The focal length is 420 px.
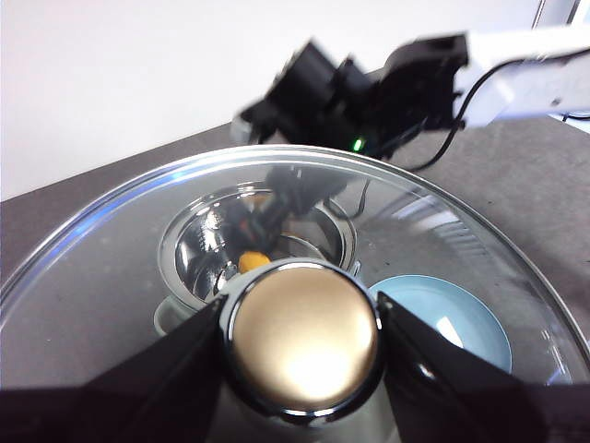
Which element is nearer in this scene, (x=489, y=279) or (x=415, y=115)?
(x=489, y=279)

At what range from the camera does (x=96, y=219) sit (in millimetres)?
187

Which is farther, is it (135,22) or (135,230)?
(135,22)

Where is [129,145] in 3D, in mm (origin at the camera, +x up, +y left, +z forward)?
(157, 354, 862)

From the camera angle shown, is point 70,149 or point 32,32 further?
point 70,149

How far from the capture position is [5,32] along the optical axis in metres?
0.620

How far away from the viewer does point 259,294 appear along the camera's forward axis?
108 millimetres

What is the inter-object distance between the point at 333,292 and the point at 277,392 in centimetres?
2.8

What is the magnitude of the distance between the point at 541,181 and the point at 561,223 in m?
0.116

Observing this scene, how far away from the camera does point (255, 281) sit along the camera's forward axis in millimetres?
110

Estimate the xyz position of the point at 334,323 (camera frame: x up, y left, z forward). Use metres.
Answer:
(-0.025, -0.008, 0.105)

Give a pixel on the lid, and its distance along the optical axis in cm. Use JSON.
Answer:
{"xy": [119, 259], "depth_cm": 20.7}

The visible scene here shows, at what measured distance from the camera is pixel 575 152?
0.861 metres

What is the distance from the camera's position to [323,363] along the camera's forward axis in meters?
0.100

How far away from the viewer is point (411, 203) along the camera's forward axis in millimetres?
212

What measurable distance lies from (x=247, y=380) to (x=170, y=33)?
81.4 centimetres

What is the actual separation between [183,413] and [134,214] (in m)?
0.128

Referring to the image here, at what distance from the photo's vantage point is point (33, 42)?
25.68 inches
